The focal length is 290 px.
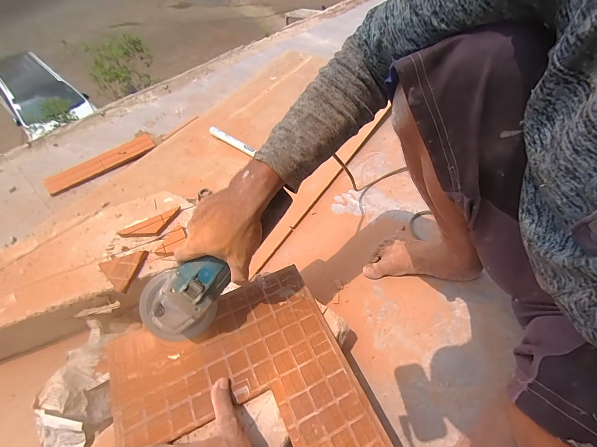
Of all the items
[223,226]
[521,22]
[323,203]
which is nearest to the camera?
[521,22]

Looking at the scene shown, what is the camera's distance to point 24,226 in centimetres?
70.6

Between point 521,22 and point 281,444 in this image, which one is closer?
point 521,22

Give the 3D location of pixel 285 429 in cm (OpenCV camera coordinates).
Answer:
(-1.6, 25.9, 36.1)

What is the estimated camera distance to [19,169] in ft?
2.834

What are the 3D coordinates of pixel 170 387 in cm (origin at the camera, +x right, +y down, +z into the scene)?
(-17.0, 21.8, 38.0)

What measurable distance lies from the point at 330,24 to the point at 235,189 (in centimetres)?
159.7

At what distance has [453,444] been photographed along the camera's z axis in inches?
16.80

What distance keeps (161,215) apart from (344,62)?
1.426ft

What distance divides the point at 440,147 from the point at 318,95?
14.3cm

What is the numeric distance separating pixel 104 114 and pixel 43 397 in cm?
100.9

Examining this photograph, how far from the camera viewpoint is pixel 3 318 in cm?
46.1

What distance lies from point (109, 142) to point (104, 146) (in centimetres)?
2.0

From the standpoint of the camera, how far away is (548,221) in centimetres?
23.5

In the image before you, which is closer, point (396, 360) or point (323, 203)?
point (396, 360)

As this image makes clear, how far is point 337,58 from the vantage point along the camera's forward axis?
32.7cm

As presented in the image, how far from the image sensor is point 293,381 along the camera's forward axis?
0.385m

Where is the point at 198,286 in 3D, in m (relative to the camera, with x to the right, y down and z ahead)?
(-0.123, 0.078, 0.353)

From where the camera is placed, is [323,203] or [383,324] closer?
[383,324]

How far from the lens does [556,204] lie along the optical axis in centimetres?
20.8

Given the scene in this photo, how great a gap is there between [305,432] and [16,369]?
20.48 inches

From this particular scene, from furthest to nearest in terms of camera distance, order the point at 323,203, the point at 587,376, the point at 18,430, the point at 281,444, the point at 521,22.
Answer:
the point at 323,203
the point at 18,430
the point at 281,444
the point at 521,22
the point at 587,376

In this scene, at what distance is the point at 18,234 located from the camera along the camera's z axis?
0.690 metres
